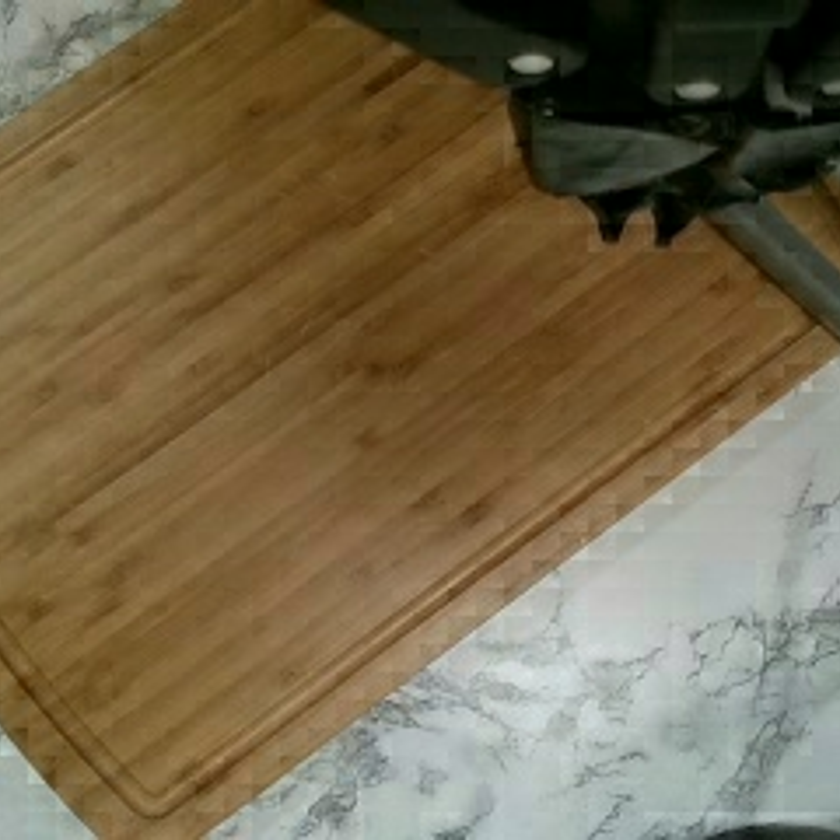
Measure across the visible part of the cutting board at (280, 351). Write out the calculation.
Physical size ~ 29.8 cm
Edges: (75, 81), (484, 619)
Size in pixels = sqrt((484 - 75)**2 + (619 - 81)**2) = 676 px
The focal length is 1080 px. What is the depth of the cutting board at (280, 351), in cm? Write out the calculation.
Distance = focal length * physical size / size in pixels = 1080 * 29.8 / 676 = 47.6 cm
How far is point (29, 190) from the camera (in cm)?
47.1
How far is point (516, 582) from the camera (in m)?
0.433
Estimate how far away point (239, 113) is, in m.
0.472
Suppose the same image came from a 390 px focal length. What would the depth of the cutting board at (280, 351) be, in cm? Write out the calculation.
Distance = focal length * physical size / size in pixels = 390 * 29.8 / 676 = 17.2 cm
